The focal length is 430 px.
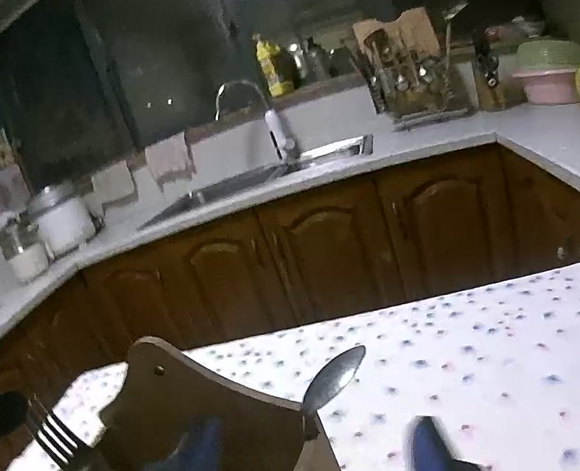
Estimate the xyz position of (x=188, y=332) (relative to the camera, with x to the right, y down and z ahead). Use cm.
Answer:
(-35.8, 33.1, 145.3)

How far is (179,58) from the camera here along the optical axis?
185.3cm

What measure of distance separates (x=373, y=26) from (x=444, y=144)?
60.7 centimetres

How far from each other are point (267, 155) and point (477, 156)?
89.6 centimetres

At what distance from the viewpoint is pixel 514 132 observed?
976mm

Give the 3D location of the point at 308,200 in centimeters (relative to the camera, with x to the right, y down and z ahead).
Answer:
(5.2, -10.0, 121.7)

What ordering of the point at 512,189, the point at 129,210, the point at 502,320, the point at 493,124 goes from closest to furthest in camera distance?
1. the point at 502,320
2. the point at 512,189
3. the point at 493,124
4. the point at 129,210

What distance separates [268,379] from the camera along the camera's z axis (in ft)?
1.458

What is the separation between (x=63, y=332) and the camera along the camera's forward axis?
1.287m

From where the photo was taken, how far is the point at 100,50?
188.9 centimetres

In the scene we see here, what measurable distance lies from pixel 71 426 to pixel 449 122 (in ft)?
4.581

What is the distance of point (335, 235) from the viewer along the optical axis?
1.239 meters

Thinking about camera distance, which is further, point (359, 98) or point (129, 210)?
point (129, 210)

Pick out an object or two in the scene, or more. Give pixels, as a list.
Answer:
- fork [60,434]

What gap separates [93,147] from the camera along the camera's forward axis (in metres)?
2.059

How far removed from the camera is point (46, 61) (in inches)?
76.34

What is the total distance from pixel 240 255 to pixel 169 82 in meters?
1.067

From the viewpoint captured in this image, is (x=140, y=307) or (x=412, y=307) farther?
(x=140, y=307)
